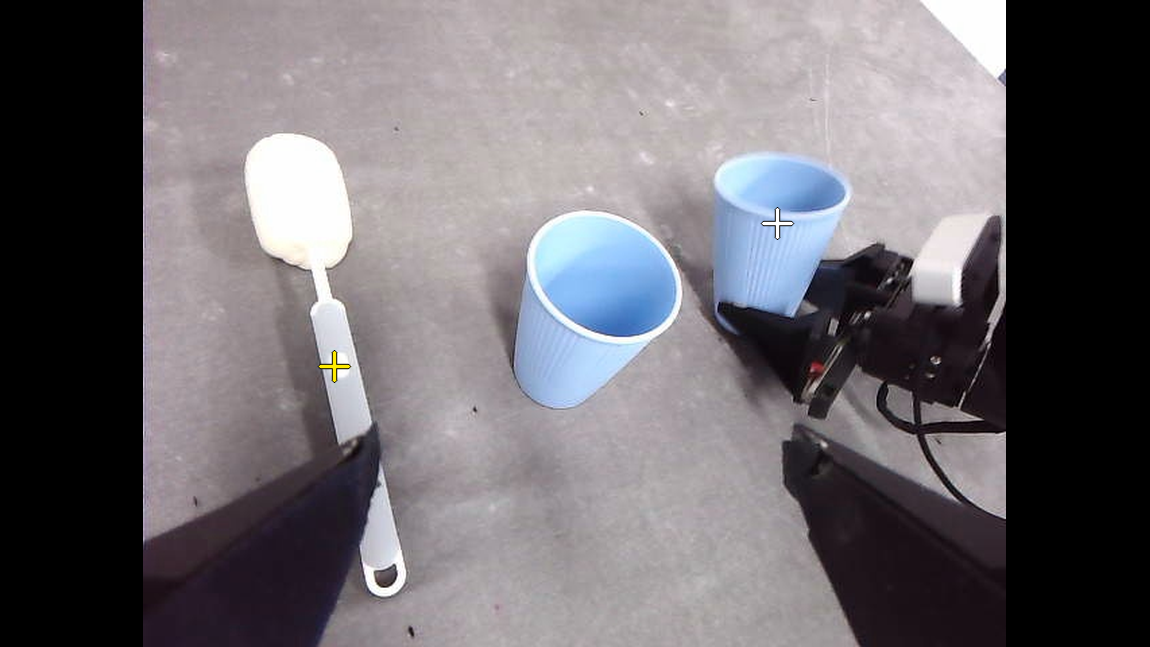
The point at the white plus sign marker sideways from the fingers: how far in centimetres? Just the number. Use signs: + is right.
11.5
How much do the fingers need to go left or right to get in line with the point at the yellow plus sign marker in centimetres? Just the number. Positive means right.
-13.8
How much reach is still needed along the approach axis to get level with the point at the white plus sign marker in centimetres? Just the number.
25.0
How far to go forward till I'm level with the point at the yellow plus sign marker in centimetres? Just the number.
19.3
